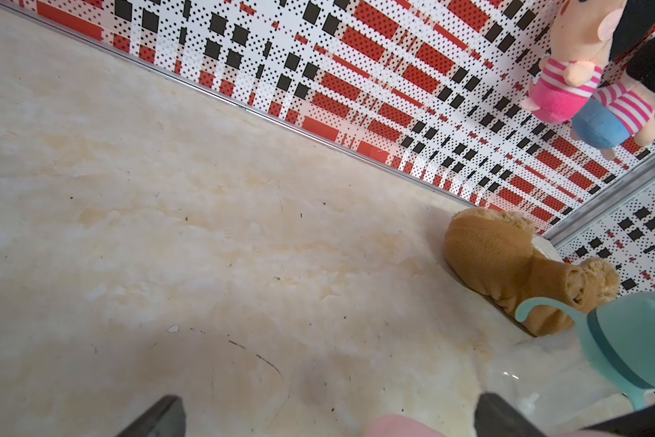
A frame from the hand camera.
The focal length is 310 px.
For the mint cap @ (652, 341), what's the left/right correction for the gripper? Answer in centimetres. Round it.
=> right: 25 cm
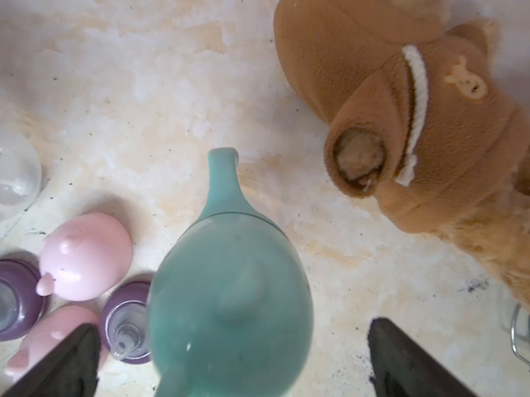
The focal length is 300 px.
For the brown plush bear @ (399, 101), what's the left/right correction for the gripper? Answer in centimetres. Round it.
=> right: 10 cm
